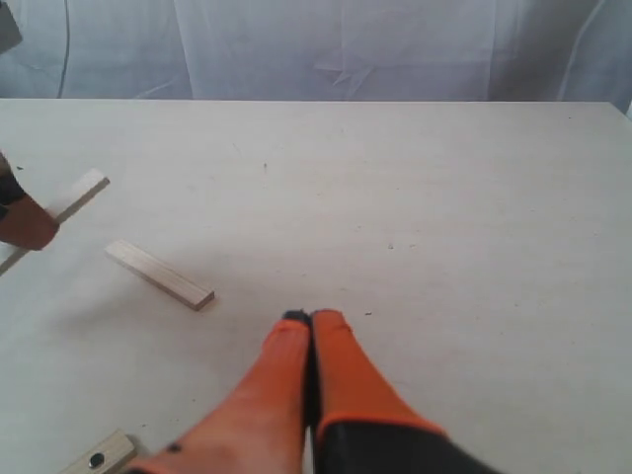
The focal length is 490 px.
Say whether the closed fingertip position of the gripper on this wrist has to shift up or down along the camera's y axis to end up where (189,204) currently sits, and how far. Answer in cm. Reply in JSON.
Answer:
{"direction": "up", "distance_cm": 4.4}

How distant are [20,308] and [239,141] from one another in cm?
30.1

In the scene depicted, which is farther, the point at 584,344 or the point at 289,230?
the point at 289,230

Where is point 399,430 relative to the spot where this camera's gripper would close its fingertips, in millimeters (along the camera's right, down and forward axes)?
(13, -2, -50)

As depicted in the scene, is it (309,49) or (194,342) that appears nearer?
(194,342)

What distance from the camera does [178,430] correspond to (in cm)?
28.5

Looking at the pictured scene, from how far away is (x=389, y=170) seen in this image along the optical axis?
20.69 inches

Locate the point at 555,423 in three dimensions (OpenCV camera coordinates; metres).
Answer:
(0.139, 0.119, 0.284)

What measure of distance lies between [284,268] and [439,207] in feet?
0.55

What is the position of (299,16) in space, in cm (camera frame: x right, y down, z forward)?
(-2.3, -30.6, 74.3)

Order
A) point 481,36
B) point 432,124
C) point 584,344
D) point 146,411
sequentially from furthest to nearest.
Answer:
point 481,36 > point 432,124 > point 584,344 > point 146,411

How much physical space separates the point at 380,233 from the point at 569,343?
0.17 meters

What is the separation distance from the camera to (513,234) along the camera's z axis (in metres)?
0.43

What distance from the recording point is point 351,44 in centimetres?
76.2

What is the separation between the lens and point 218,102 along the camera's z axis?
690 millimetres

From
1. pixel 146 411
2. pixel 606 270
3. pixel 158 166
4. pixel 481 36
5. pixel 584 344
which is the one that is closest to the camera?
pixel 146 411

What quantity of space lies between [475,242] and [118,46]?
26.10 inches

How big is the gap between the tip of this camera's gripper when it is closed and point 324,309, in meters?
0.24

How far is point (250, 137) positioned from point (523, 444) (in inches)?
17.30

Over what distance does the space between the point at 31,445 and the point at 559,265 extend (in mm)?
388

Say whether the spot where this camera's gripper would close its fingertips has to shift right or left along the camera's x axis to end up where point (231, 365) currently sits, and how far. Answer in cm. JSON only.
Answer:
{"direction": "left", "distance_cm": 5.4}

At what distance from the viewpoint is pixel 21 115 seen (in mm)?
664

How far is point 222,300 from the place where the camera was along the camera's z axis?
369 millimetres

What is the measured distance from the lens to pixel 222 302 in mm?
368

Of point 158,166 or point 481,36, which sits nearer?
point 158,166

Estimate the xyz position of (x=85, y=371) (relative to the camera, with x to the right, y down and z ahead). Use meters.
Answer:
(-0.149, 0.100, 0.319)

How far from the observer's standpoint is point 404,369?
315mm
